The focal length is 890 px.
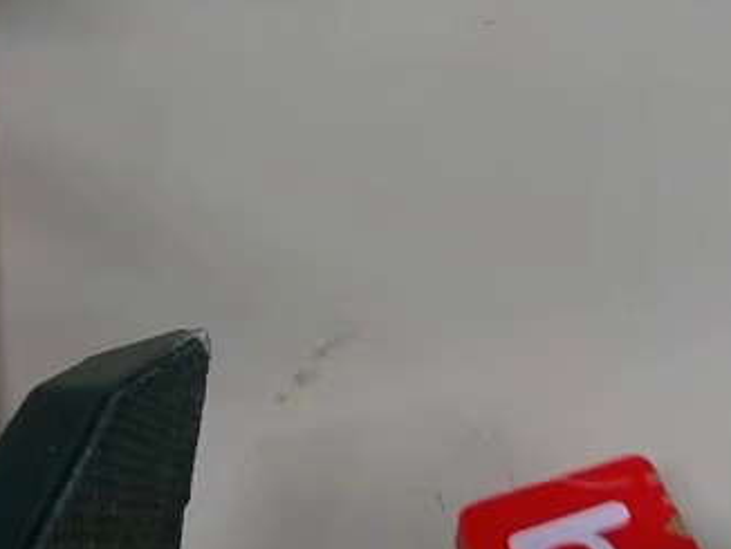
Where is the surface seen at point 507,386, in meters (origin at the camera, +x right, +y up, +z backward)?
(0.023, -0.018, -0.143)

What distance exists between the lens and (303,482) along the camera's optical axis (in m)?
0.13

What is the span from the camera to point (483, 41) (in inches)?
8.04

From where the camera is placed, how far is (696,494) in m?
0.13

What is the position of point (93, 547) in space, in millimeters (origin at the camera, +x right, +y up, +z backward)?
(-21, -21, -70)

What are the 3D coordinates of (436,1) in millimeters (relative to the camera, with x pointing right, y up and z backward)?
(18, 67, -215)

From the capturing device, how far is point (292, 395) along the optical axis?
0.467 feet

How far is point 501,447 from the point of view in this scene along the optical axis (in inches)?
5.36

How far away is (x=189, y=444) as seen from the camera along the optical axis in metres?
0.09

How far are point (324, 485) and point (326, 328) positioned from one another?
0.03m

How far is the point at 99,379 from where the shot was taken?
0.08 m

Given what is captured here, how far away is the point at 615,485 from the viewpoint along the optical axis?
0.12 m

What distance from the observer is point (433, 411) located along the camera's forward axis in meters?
0.14
